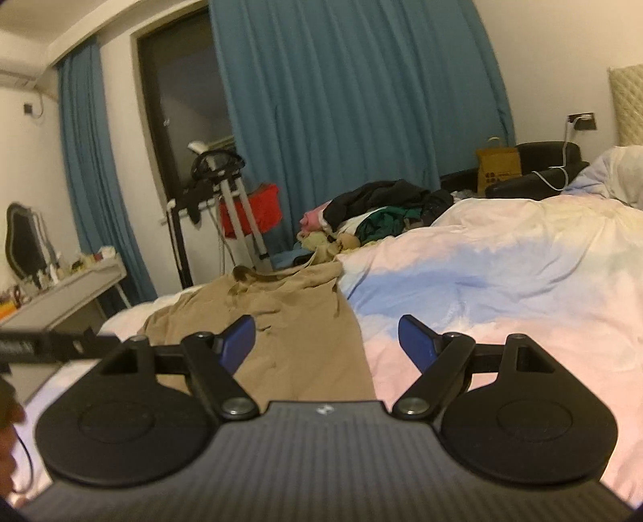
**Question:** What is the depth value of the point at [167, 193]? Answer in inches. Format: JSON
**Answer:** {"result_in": 73.3}

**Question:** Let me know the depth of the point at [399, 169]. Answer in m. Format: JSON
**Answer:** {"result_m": 1.709}

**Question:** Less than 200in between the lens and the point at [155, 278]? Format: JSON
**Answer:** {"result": true}

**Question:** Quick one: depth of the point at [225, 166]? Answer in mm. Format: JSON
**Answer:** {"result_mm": 1267}

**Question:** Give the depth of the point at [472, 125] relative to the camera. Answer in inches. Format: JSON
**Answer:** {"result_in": 65.3}

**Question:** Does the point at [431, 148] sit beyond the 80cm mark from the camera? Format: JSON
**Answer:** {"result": true}

